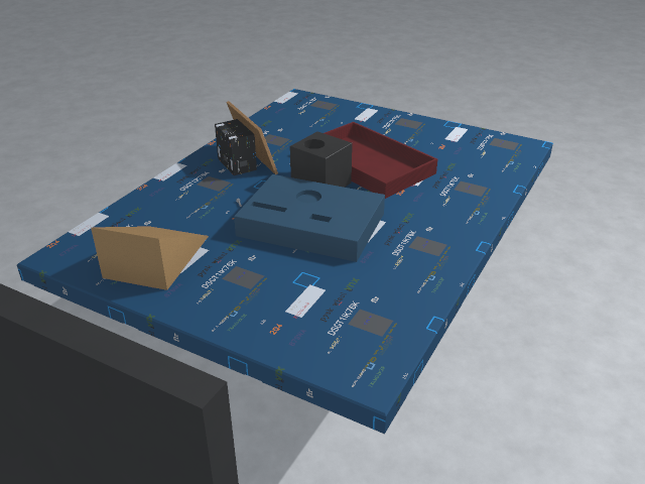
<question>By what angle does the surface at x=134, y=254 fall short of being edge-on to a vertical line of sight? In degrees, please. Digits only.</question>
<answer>0</answer>
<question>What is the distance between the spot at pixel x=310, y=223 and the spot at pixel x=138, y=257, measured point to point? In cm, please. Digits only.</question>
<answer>22.8</answer>
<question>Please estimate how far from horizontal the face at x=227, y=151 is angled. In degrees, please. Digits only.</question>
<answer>90</answer>
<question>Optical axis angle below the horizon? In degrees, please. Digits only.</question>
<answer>34</answer>
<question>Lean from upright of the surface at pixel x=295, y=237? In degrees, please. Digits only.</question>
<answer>0</answer>
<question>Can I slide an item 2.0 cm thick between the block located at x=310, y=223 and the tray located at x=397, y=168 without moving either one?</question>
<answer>yep</answer>
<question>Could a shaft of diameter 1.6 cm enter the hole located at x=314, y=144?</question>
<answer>yep</answer>
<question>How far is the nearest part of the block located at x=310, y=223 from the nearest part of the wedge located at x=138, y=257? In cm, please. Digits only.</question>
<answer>3.7</answer>
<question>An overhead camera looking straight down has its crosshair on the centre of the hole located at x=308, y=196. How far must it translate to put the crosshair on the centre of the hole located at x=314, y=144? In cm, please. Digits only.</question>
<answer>9.3</answer>
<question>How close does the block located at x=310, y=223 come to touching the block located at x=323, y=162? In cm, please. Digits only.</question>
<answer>0.7</answer>
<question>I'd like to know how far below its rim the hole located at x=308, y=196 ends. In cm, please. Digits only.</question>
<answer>0.7</answer>
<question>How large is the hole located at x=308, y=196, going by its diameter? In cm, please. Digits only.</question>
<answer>3.7</answer>
